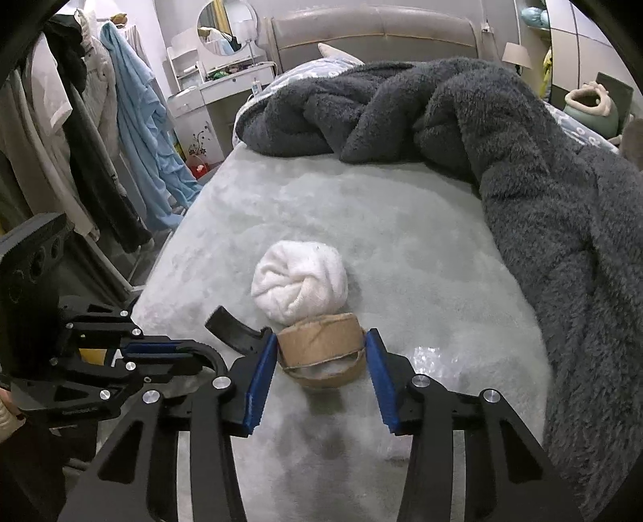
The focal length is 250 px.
depth to pixel (250, 277) (cm) ... 20.9
the flattened cardboard tape roll at (322, 345) observed depth (cm) ... 10.1
farther one between pixel (456, 156) and pixel (367, 274) ... pixel (456, 156)
straight-line distance the flattened cardboard tape roll at (322, 345) to pixel (456, 156) (cm) ... 26.1
